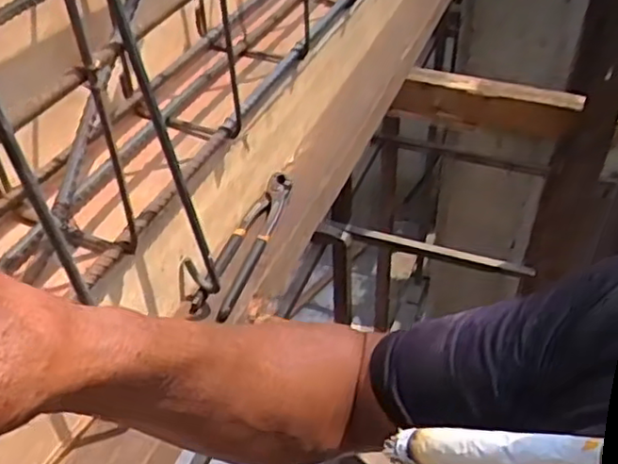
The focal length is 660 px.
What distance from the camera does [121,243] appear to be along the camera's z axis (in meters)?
0.528

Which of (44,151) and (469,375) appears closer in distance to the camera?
(469,375)

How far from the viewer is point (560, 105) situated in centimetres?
106.6

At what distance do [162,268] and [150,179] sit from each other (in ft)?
0.284

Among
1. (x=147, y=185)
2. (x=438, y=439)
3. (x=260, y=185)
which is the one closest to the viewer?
(x=438, y=439)

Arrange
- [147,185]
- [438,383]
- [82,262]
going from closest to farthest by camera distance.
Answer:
1. [438,383]
2. [82,262]
3. [147,185]

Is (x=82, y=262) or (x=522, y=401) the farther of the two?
(x=82, y=262)

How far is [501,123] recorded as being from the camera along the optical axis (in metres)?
1.125

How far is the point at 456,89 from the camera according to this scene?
3.685ft

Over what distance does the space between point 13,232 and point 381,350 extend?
1.084 ft

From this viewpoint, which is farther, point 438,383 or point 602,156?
point 602,156

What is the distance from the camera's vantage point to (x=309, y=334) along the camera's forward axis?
1.349 feet

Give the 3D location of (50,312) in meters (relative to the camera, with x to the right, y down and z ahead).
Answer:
(-0.097, 0.030, 0.246)

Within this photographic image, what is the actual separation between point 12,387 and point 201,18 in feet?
2.169

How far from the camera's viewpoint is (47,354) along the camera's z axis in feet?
0.777

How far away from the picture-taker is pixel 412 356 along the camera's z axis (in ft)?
1.275

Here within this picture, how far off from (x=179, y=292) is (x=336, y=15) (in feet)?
1.536

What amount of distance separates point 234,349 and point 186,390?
0.127 ft

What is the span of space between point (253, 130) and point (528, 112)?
0.565 m

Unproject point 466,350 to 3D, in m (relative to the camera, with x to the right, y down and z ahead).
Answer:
(0.087, 0.065, 0.363)

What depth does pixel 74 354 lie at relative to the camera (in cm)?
24.7

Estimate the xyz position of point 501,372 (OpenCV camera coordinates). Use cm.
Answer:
(10.0, 7.3, 34.1)

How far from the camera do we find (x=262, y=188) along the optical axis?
31.61 inches
